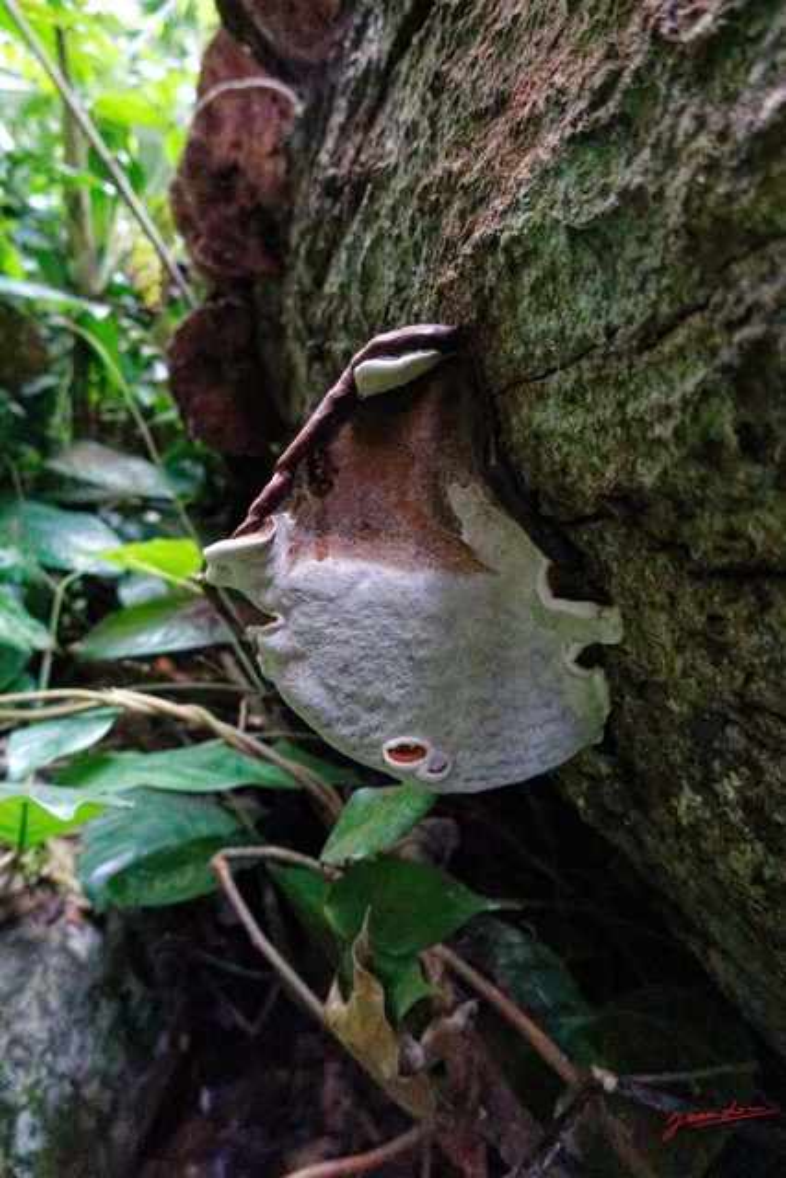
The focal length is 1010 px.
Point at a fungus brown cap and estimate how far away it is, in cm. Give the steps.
Position in the image: (413, 584)
Opposite edges: (335, 385), (494, 786)
Span in the image = √((494 − 335)² + (786 − 385)²) = 431 px
Physical span ≈ 11.7 cm
Distance from the camera = focal length × physical span ÷ span in the image = 1010 × 11.7 ÷ 431 = 27.4 cm
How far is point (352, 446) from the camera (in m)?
0.27
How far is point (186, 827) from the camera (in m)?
0.45
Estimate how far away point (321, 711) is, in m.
0.28
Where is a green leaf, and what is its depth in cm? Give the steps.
Position in the image: (175, 770)
Opposite edges: (61, 770), (288, 773)
Span in the image = √((288 − 61)² + (773 − 770)²) = 227 px
Physical span ≈ 9.6 cm
Distance from the camera = focal length × physical span ÷ span in the image = 1010 × 9.6 ÷ 227 = 42.7 cm
